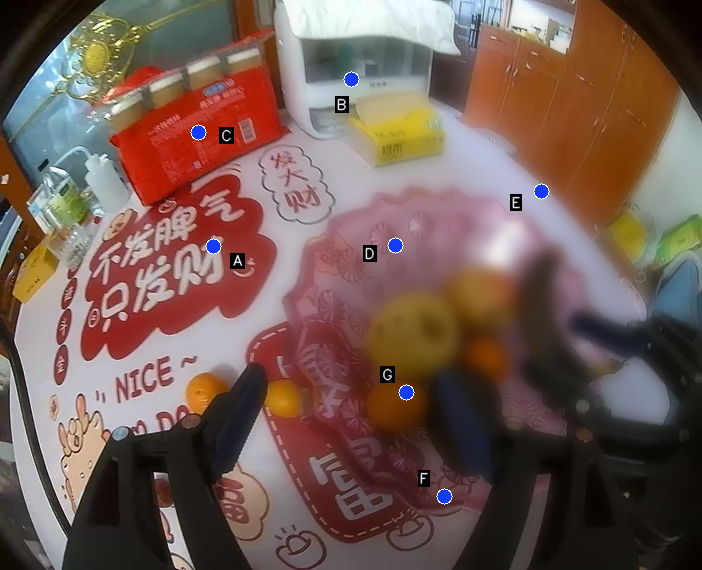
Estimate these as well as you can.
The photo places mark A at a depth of 0.297m.
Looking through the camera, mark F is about 0.120m away.
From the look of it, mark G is 0.156m from the camera.
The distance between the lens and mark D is 0.246m.
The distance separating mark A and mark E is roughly 0.519m.
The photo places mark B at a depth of 0.317m.
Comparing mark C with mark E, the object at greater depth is mark E.
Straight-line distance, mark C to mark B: 0.251m.
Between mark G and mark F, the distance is 0.072m.
